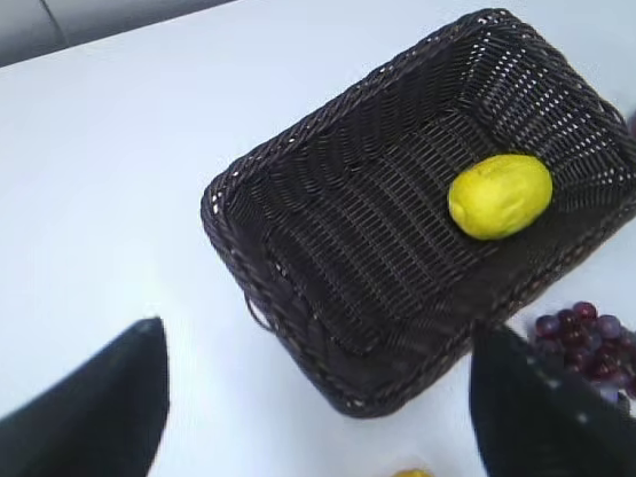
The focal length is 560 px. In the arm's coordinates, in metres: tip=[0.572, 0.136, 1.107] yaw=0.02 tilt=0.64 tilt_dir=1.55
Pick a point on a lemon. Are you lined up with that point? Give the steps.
Lemon: pixel (501, 195)
Going straight down, the gripper lands at: (299, 367)
Gap right in the picture ≈ 0.165 m
Gap up in the picture ≈ 0.136 m
Picture right, in the arm's axes = (cos(yaw), sin(yaw)) = (cos(0.02), sin(0.02)) = (1.000, 0.020)
Picture up, in the arm's axes = (-sin(yaw), cos(yaw)) = (-0.020, 1.000)
Move = gap right × picture right + gap up × picture up = 0.165 × (1.000, 0.020) + 0.136 × (-0.020, 1.000) = (0.162, 0.139) m
Target = tip + move = (0.572, 0.136) + (0.162, 0.139) = (0.734, 0.275) m
Distance to move = √(0.162² + 0.139²) = 0.213 m
Lined up (within 0.02 m)? 0.213 ≥ 0.02, so no
